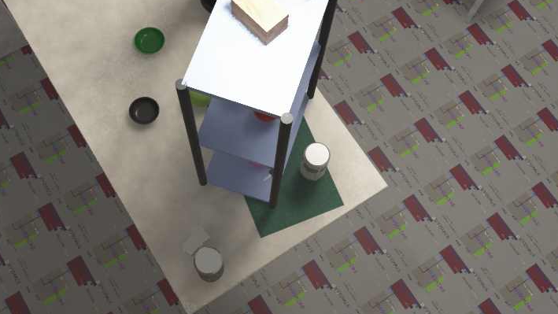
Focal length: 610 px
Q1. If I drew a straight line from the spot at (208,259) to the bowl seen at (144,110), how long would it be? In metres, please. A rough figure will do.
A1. 0.5 metres.

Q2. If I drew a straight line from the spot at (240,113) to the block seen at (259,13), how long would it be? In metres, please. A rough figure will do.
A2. 0.3 metres.

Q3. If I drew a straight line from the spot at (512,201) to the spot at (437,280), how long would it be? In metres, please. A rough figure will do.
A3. 0.5 metres.

